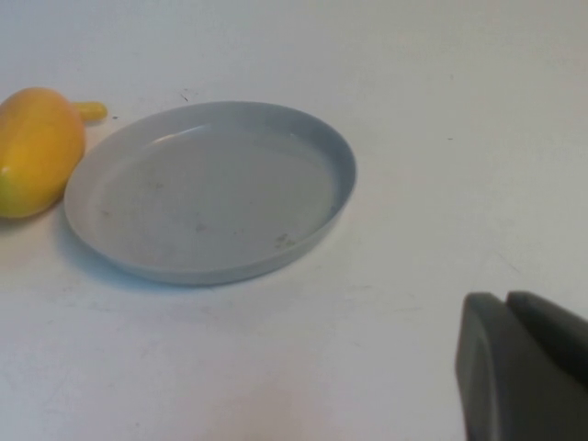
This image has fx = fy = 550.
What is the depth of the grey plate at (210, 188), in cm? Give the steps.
Actual size ≈ 18.1 cm
Edges: (67, 221), (355, 167)
Size in pixels = √((355 − 67)² + (221 − 167)²) = 293 px
Distance = focal length × actual size / size in pixels = 550 × 18.1 / 293 = 34.0 cm
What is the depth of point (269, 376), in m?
0.26
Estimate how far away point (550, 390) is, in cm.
7.9
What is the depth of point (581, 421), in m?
0.07
